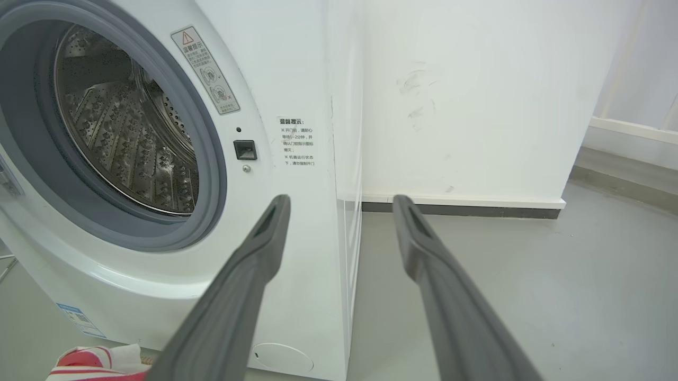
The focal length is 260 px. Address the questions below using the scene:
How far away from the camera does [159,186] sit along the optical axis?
63.4 centimetres

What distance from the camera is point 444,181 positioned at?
2.866ft

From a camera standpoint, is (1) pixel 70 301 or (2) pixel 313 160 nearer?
(2) pixel 313 160

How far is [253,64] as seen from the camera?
0.703ft

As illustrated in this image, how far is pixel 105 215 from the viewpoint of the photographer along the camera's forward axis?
40.3 centimetres

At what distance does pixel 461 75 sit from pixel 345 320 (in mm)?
697

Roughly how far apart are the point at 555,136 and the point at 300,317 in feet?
2.86

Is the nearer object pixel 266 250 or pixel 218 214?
pixel 266 250

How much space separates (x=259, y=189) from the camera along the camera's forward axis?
29.9 cm

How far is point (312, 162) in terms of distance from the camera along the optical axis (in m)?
0.25

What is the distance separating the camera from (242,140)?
272mm

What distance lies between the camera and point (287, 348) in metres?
0.43

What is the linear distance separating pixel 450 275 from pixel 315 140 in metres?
0.19

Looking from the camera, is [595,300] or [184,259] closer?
[184,259]

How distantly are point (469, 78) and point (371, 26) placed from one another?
12.10 inches

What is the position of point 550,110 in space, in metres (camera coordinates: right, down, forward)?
(0.611, -0.220, 0.726)

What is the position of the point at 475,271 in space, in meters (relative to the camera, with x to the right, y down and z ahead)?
(0.387, 0.236, 0.716)

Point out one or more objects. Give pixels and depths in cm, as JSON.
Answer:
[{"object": "drum", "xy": [127, 133], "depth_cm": 61.8}]
